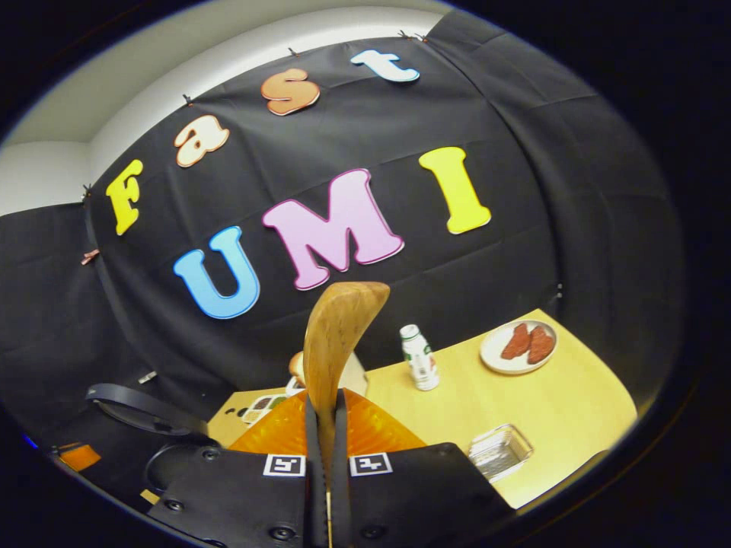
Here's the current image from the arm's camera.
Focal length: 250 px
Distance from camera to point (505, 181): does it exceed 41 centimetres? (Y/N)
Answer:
Y
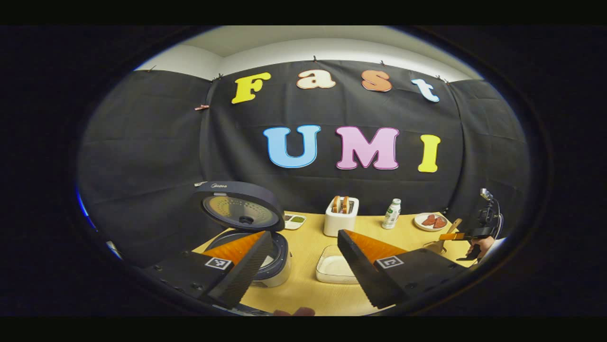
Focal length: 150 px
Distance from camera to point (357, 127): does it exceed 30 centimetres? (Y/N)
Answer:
Y
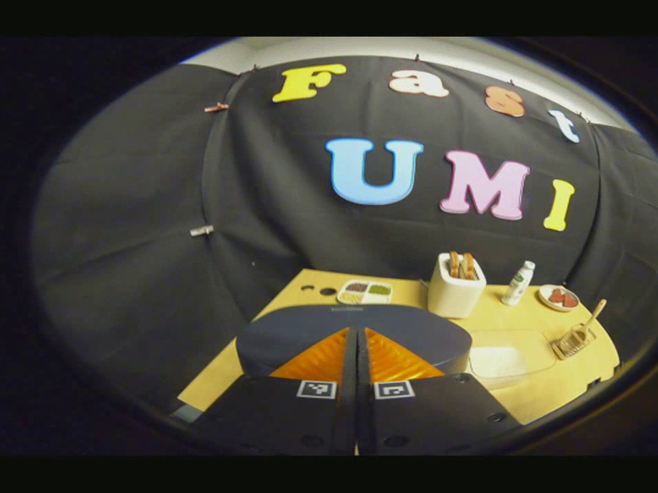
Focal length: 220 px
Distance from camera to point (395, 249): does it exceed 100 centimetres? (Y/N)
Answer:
N
